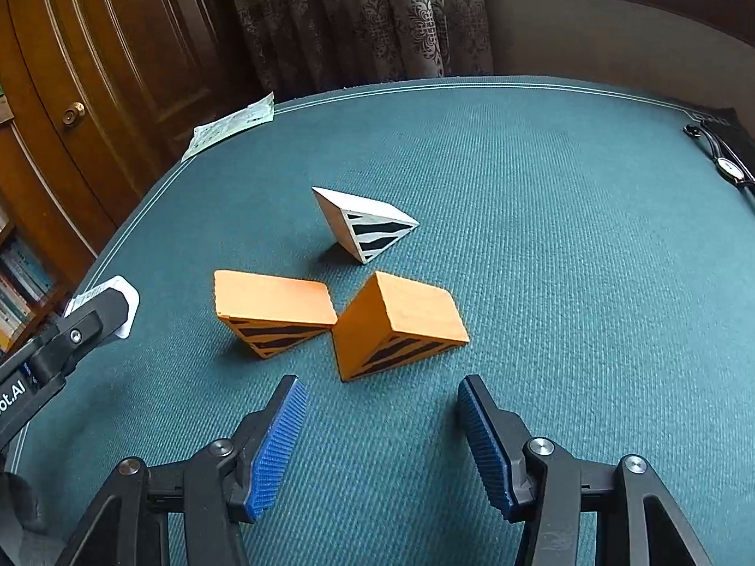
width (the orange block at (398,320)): 0.039 m
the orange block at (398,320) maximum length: 0.056 m
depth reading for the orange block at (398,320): 0.123 m
